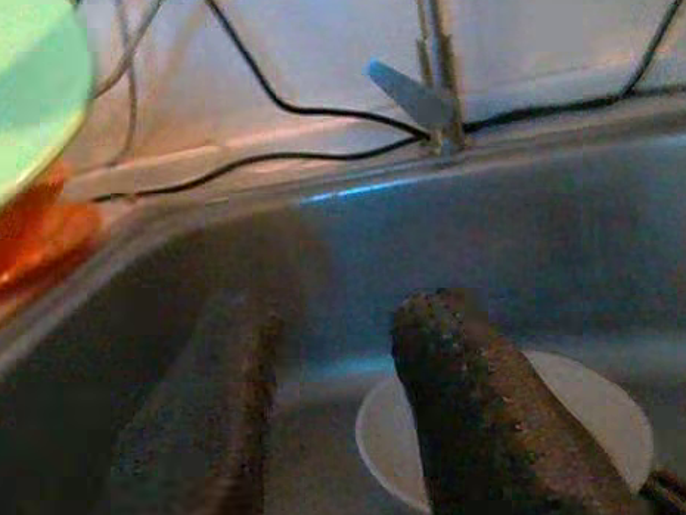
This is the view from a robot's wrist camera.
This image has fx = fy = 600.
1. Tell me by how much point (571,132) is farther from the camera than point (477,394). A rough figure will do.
~37 centimetres
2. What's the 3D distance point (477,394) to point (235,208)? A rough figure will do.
~40 centimetres
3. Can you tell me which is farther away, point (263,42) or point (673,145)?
Point (263,42)
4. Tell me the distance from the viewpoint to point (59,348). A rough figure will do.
~32 centimetres
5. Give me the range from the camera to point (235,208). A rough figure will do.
~46 centimetres
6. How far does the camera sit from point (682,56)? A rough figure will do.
~48 centimetres
